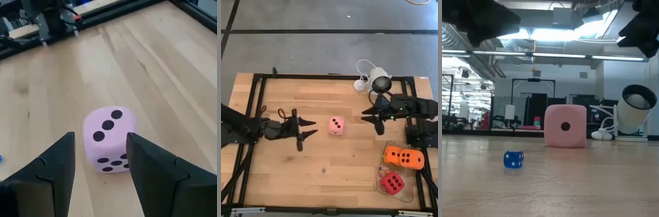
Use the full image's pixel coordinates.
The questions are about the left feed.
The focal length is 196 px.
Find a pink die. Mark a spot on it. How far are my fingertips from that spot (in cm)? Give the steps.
Where the fingertips would meet: at (103, 140), depth ≈ 10.9 cm
Pink die: at (110, 139), depth ≈ 26.9 cm
Ahead = object depth - fingertip depth = 26.9 - 10.9 = 16.0 cm
Right of the fingertips ≈ 2.5 cm
Down from the fingertips ≈ 2.5 cm
Total distance = sqrt(ahead^2 + right^2 + down^2) = sqrt(16.0^2 + 2.5^2 + 2.5^2) = 16.4 cm
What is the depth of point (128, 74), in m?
0.452
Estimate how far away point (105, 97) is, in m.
0.425
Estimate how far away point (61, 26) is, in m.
0.620
